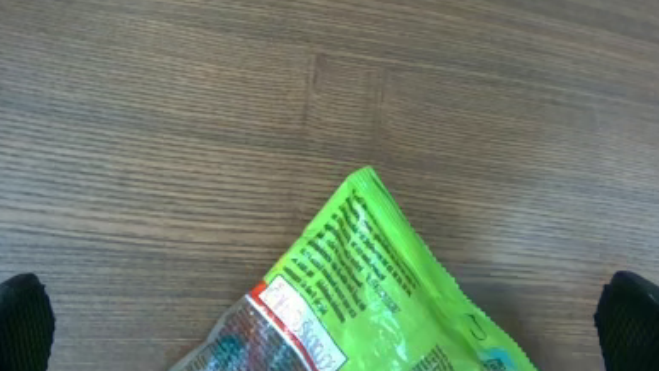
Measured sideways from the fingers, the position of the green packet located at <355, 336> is 1.1 centimeters right.
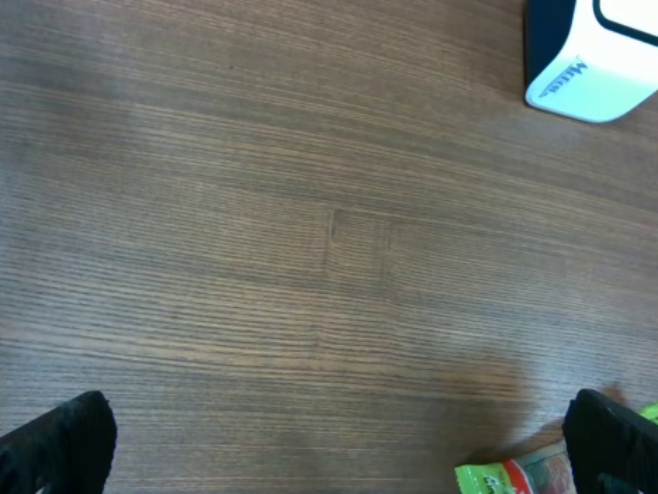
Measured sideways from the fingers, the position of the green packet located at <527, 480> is 10.5 centimeters right.
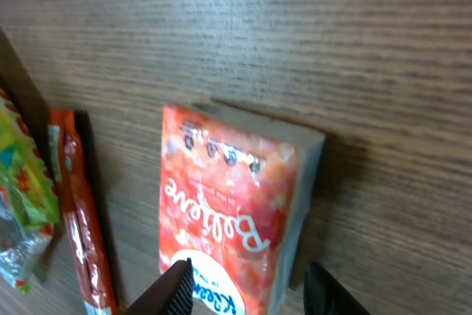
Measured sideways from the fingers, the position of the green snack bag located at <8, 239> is 17.3 centimeters left.
